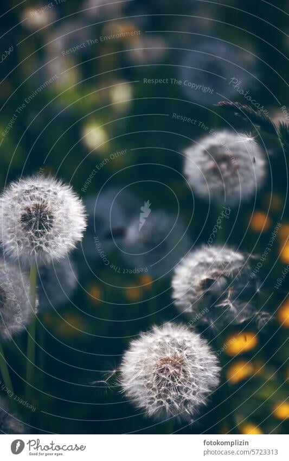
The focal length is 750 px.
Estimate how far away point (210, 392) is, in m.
0.382
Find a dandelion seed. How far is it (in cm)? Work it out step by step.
Pixel: (169, 372)
Endpoints: (121, 376), (219, 368)
Apparent span = sqrt((219 - 121)^2 + (376 - 368)^2) = 98 px
Actual span ≈ 4.9 cm
Depth = focal length * actual span / apparent span = 750 * 4.9 / 98 = 37.5 cm
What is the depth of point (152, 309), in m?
0.384
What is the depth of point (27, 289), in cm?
38.0
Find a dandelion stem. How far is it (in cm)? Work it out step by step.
Pixel: (31, 334)
Endpoints: (28, 397), (34, 264)
Apparent span = sqrt((34 - 28)^2 + (397 - 264)^2) = 133 px
Actual span ≈ 6.8 cm
Depth = focal length * actual span / apparent span = 750 * 6.8 / 133 = 38.3 cm
